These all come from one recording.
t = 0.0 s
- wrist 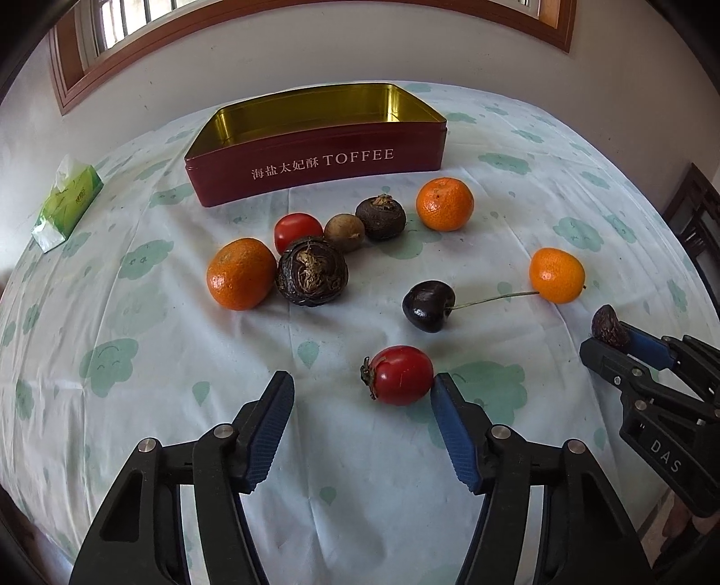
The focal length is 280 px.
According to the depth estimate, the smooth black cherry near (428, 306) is 134mm from the camera.
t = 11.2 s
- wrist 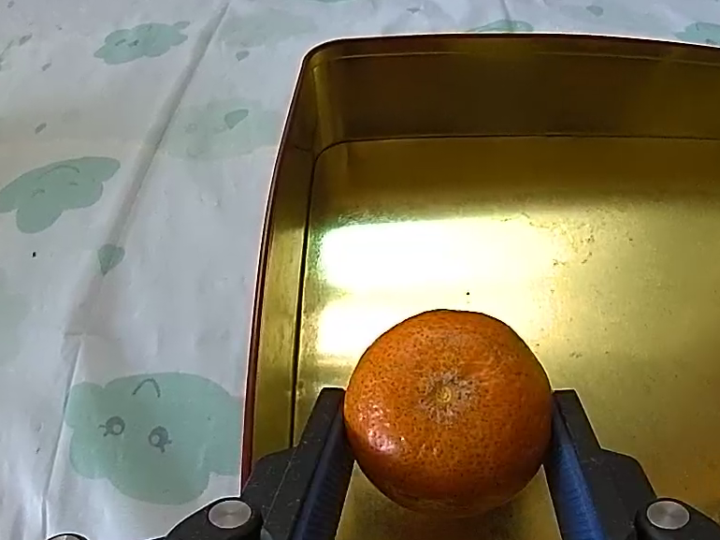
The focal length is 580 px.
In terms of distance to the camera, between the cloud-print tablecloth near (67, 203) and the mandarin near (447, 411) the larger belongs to the cloud-print tablecloth.
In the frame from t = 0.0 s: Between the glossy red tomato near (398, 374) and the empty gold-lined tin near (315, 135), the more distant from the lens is the empty gold-lined tin.
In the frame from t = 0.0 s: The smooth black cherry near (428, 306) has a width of 24mm.
